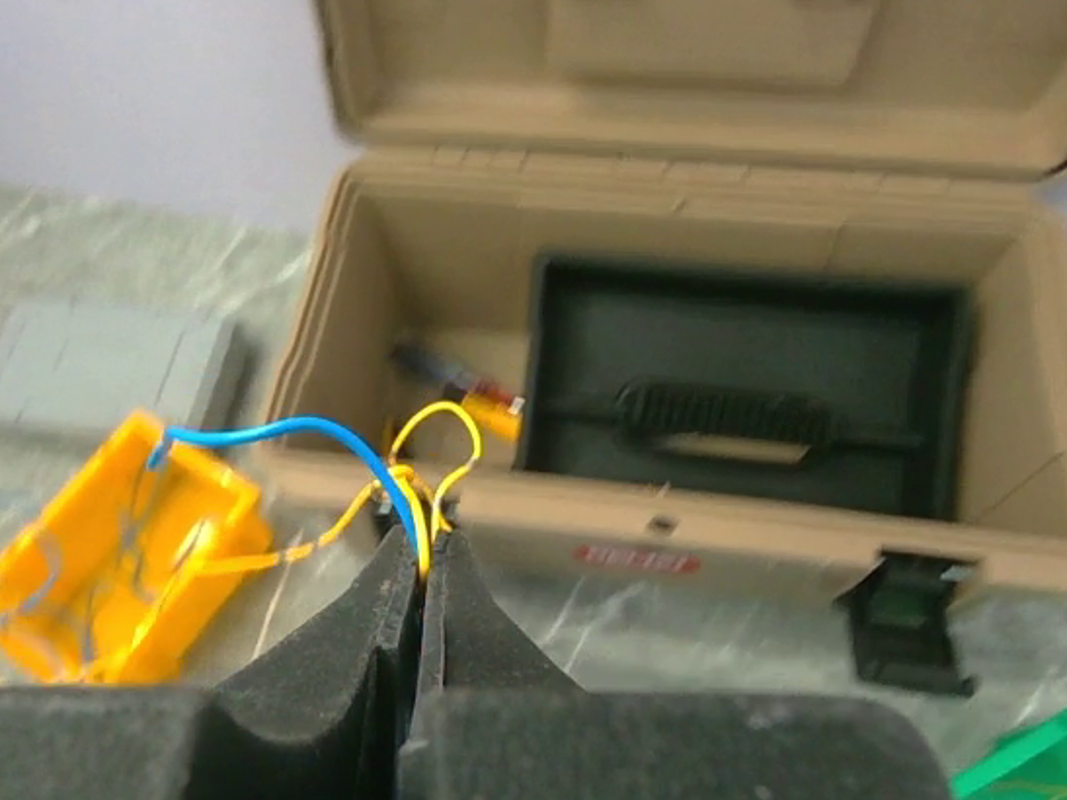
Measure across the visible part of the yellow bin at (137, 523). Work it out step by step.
True size ~ 13.1 cm
Edges: (46, 509), (206, 624)
Size in the image = sqrt((206 - 46)**2 + (624 - 509)**2) = 197 px
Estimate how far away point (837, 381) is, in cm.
57.9
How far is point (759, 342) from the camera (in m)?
0.588
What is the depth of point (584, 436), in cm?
59.9
